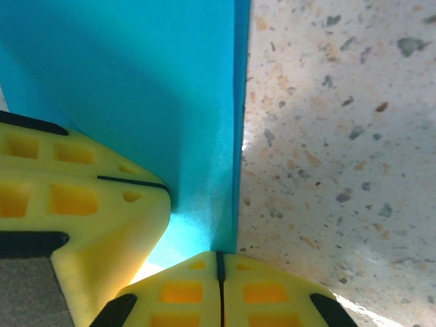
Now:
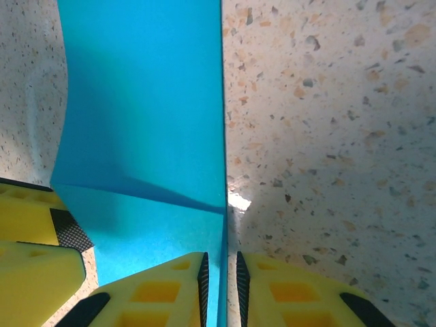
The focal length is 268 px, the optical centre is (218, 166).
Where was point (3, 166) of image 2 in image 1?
out of view
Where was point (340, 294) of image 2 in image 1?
on the gripper
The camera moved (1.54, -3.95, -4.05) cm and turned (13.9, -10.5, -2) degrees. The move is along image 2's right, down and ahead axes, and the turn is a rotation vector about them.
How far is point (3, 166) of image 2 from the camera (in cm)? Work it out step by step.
Match in image 1: out of view, so can't triangulate
Depth by eye ≈ 21.6 cm
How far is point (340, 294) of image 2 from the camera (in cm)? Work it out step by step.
Match in image 1: it moves with the camera, so can't triangulate
Depth by eye ≈ 6.2 cm
